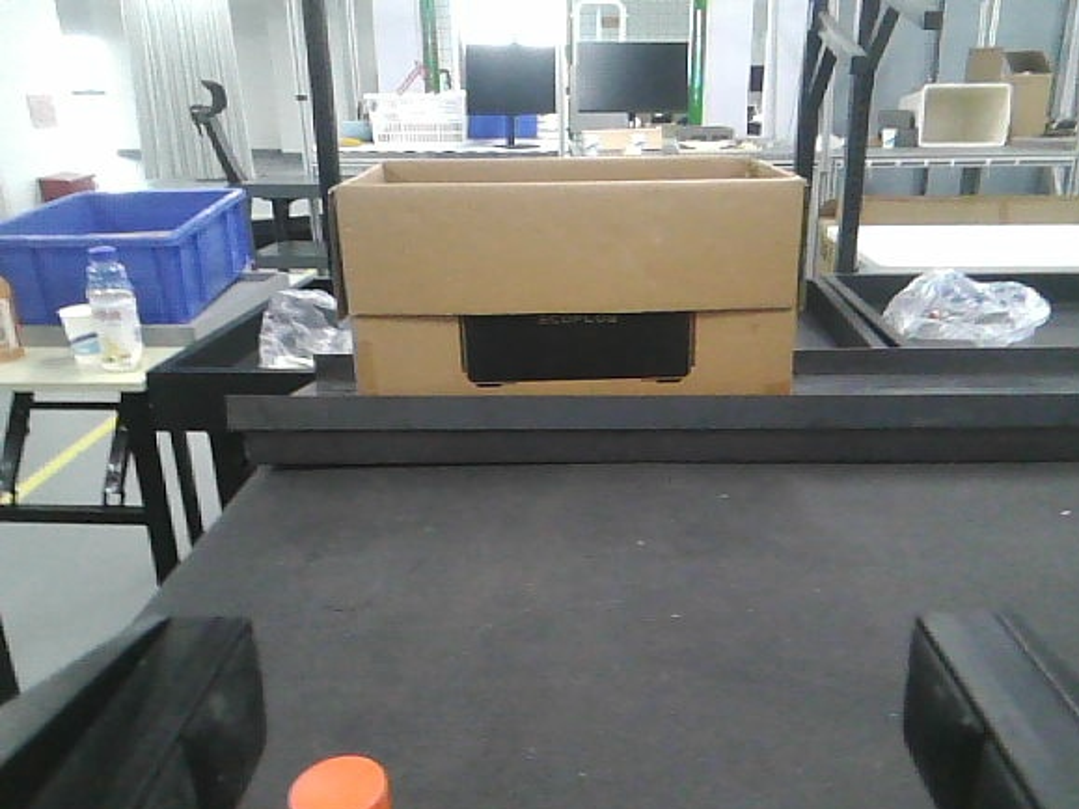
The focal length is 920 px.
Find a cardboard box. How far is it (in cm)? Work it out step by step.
Pixel: (541, 250)
Edges: (345, 276), (794, 276)
Size in pixels = 794 - 345 = 449 px
True size ≈ 44.6 cm
Depth = focal length * true size / size in pixels = 920 * 44.6 / 449 = 91.4 cm
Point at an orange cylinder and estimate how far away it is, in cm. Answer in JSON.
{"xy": [341, 806], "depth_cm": 43.5}
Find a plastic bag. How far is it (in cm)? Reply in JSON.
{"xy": [945, 306], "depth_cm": 169.9}
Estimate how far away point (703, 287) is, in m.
0.940
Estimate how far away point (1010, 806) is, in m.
0.080
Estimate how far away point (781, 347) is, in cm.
97.3
